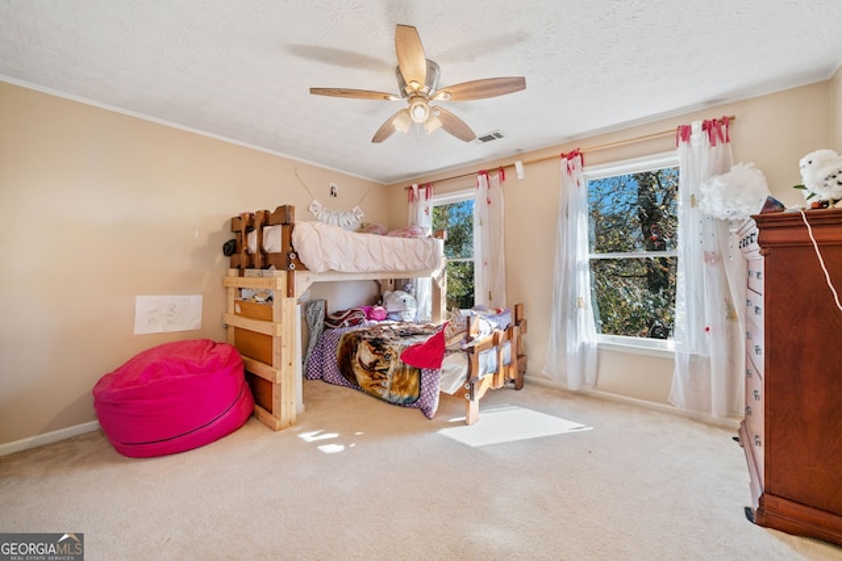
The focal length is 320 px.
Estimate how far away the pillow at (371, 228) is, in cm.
363.0
